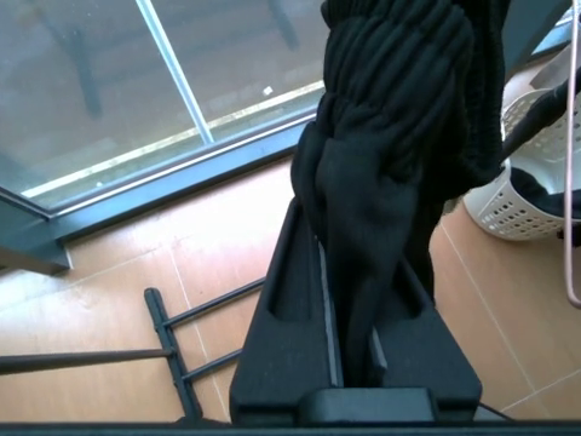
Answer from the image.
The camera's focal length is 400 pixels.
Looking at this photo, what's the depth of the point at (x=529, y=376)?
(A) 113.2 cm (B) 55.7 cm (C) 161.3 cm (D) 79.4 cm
A
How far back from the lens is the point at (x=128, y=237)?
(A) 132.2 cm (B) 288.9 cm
A
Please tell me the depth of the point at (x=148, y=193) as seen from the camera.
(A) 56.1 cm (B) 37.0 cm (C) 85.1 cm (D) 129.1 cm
D
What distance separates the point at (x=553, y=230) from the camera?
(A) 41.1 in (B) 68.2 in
A
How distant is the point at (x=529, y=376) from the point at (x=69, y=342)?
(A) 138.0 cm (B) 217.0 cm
A
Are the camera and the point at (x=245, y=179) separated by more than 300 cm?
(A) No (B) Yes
A
